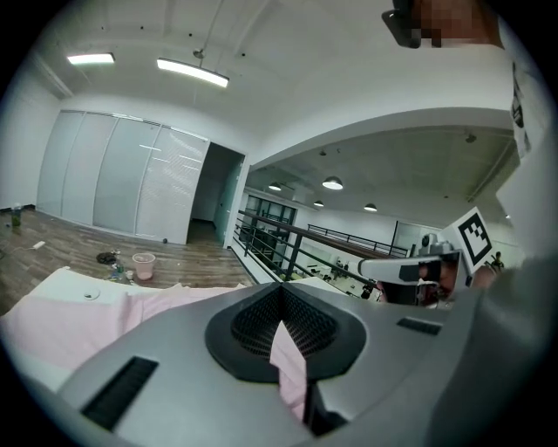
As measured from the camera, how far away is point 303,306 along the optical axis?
3.26 inches

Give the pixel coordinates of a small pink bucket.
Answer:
(143,264)

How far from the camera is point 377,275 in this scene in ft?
0.46

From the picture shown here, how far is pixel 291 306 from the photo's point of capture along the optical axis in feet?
0.29

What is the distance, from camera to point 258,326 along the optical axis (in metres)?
0.08

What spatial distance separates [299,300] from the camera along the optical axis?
85 mm

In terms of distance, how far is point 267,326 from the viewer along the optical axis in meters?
0.09

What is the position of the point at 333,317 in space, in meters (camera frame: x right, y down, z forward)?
(0.036, 0.063, 0.070)

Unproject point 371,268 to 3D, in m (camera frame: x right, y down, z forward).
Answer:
(0.125, 0.064, 0.148)

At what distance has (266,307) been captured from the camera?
0.09 metres

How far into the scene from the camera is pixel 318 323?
7.6 centimetres
